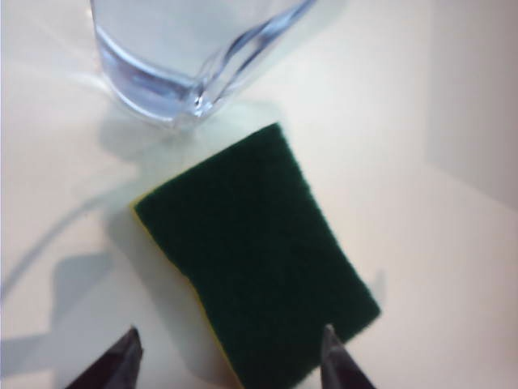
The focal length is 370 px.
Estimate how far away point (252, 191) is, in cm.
14.9
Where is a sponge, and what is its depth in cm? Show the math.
Position in the image: (238, 222)
Endpoints: (201, 300), (328, 228)
Apparent size = sqrt((328 - 201)**2 + (300 - 228)**2) = 146 px
Physical size ~ 6.2 cm
Depth = focal length * physical size / apparent size = 370 * 6.2 / 146 = 15.7 cm
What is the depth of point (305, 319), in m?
0.156
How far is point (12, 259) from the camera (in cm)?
14.4
